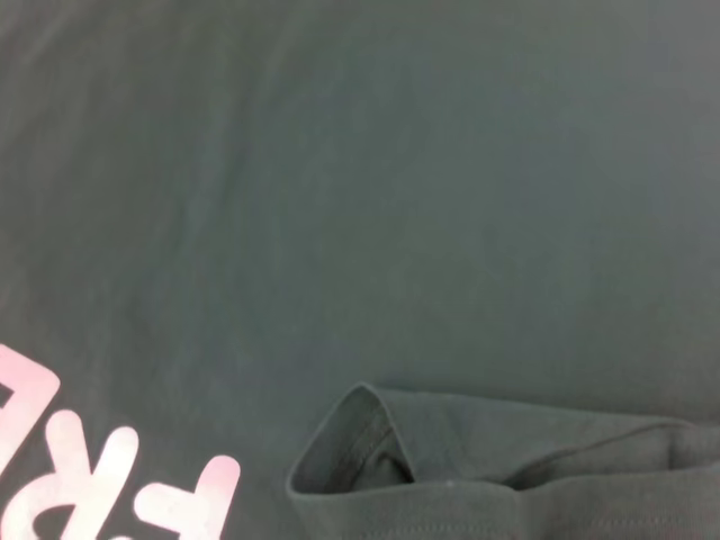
From the lens, point (344, 100) is about 30.6 centimeters away.
Looking through the camera, point (271, 501) is about 22.6 centimeters away.
The camera's distance to point (145, 482) comes out to 23.0 centimeters.
Point (208, 90) lies at roughly 30.7 centimeters from the camera.
Point (468, 210) lies at roughly 28.1 centimeters from the camera.
Seen from the camera, point (252, 146) lies at a depth of 29.3 centimeters.
